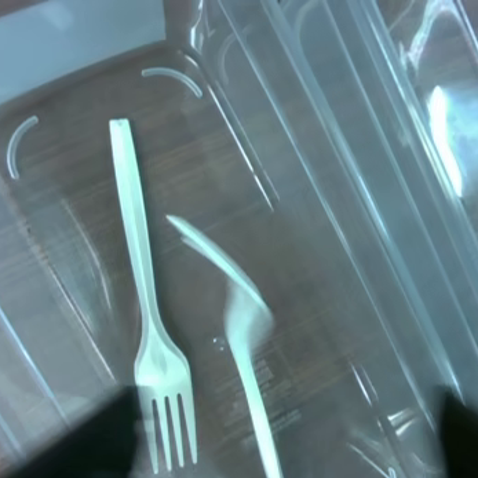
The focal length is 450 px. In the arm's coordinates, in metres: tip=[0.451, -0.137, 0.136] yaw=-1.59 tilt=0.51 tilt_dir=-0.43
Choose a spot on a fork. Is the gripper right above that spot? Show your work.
Fork: at (163, 380)
Where the gripper would land: (229, 315)
Gap right in the image ≈ -0.033 m
Gap up in the image ≈ -0.034 m
Image right, in the arm's axes = (cos(yaw), sin(yaw)) = (cos(-1.59), sin(-1.59)) = (-0.019, -1.000)
Image up, in the arm's axes = (-sin(yaw), cos(yaw)) = (1.000, -0.019)
Move = gap right × image right + gap up × image up = -0.033 × (-0.019, -1.000) + (-0.034) × (1.000, -0.019) = (-0.033, 0.034) m
New position = tip + move = (0.451, -0.137) + (-0.033, 0.034) = (0.418, -0.103) m
Distance to move = √((-0.033)² + 0.034²) = 0.047 m
Lined up (within 0.02 m)? 0.047 ≥ 0.02, so no
